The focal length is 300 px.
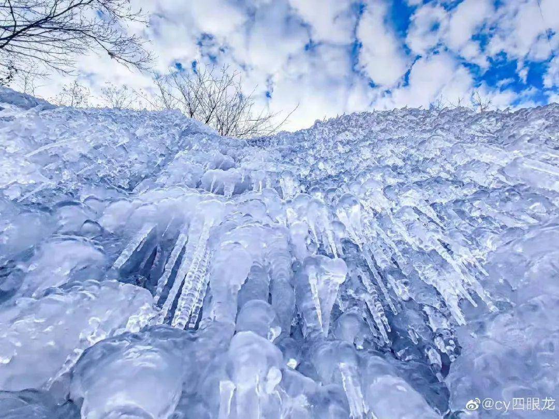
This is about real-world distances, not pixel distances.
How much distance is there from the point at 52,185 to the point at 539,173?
2.86 m

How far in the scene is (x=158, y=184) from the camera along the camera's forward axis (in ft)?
7.10

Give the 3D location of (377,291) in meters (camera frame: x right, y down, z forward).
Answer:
(0.42, 0.35, 1.28)

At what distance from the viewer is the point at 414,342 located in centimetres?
102

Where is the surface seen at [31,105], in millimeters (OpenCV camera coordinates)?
(-2683, -1130, 3217)

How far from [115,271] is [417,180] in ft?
6.41

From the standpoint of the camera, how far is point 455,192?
186cm

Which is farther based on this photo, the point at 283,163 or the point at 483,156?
the point at 283,163

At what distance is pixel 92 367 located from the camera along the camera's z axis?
70 centimetres

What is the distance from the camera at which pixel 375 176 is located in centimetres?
223

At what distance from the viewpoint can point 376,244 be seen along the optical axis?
5.16 ft

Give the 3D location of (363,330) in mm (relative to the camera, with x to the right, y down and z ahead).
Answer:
(297, 430, 1056)

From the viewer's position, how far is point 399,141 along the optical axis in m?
3.09

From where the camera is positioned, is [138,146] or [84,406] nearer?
[84,406]

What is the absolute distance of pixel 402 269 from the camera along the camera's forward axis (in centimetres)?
137

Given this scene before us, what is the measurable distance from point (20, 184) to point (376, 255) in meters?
2.01

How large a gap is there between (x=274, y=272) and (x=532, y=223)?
3.89 feet

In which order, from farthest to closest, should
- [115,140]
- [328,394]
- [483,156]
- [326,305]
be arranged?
[115,140], [483,156], [326,305], [328,394]

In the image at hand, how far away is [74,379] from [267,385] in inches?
18.1

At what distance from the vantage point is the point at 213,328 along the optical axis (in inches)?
35.1

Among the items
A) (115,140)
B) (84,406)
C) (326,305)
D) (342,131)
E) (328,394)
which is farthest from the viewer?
(342,131)

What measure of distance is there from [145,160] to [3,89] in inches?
89.4

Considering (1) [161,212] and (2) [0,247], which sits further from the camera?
(1) [161,212]
